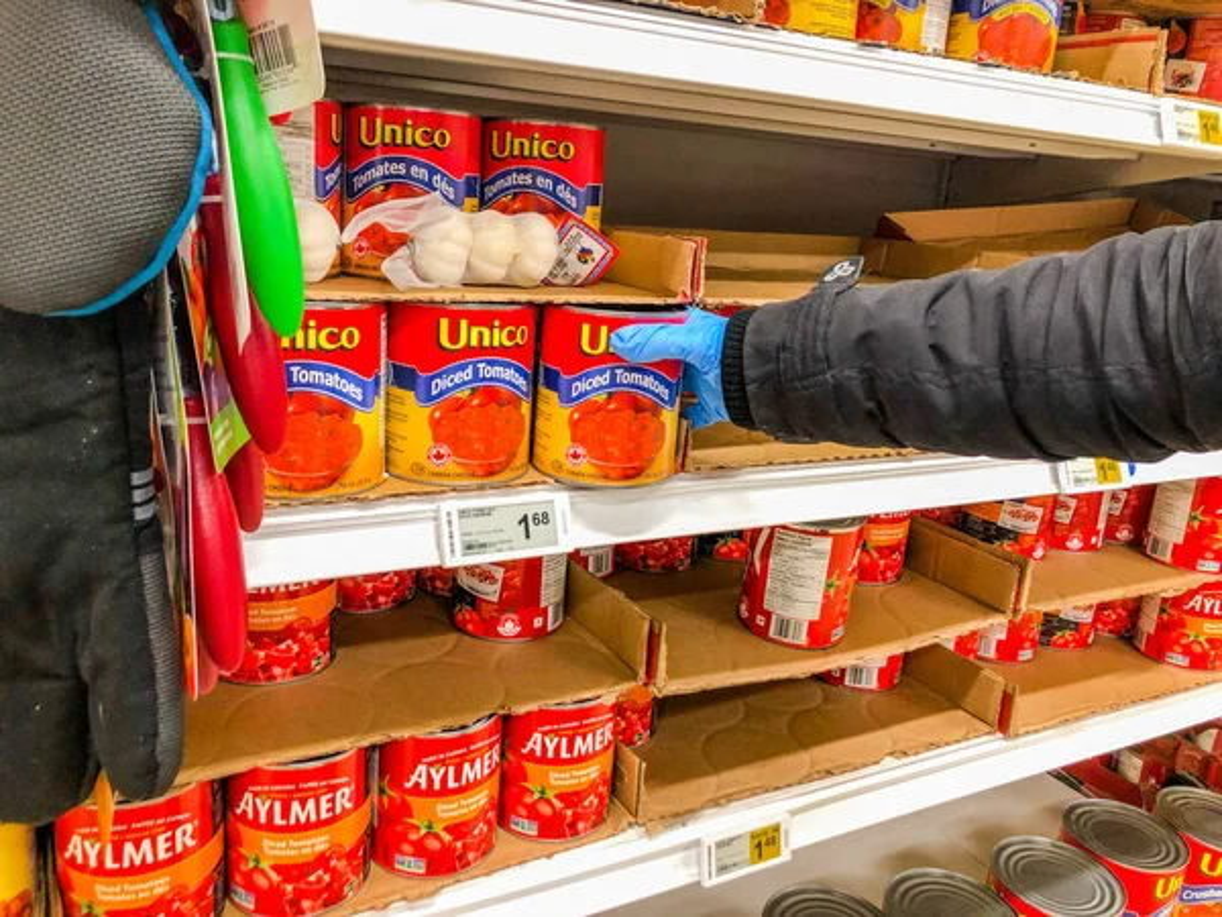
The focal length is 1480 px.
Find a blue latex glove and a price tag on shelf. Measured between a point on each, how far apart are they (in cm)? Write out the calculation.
Blue latex glove: at (687, 351), depth ≈ 89.8 cm
Price tag on shelf: at (504, 528), depth ≈ 87.6 cm
Difference in the image plane ≈ 15.3 cm
Depth difference = 89.8 - 87.6 = 2.2 cm
Distance = √(difference in the image plane² + depth difference²) = √(15.3² + 2.2²) = 15.5 cm
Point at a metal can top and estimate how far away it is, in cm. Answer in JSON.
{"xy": [1125, 836], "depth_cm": 133.2}
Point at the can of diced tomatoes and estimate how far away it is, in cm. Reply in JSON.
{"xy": [332, 404], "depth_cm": 83.2}
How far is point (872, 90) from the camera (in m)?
0.903
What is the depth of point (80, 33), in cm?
52.9
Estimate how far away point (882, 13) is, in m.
0.984
